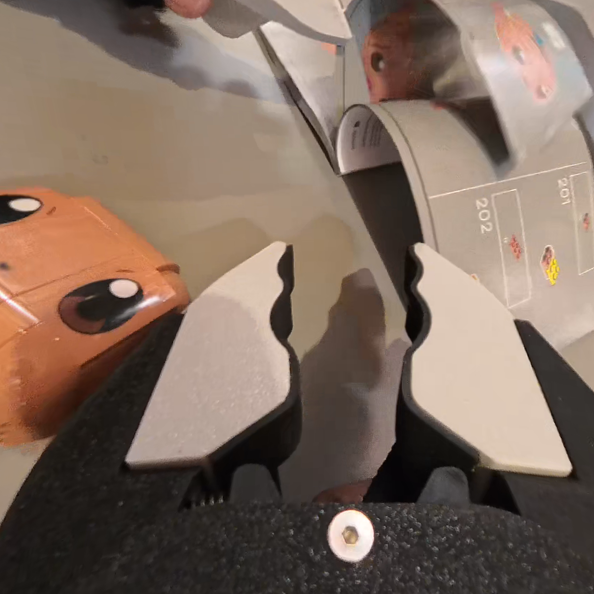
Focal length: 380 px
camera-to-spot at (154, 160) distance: 17.7 cm
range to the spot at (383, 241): 18.8 cm
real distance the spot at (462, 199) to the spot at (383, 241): 4.7 cm
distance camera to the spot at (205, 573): 5.1 cm
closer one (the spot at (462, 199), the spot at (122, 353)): The spot at (122, 353)
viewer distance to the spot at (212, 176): 18.1 cm
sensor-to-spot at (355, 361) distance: 16.3 cm
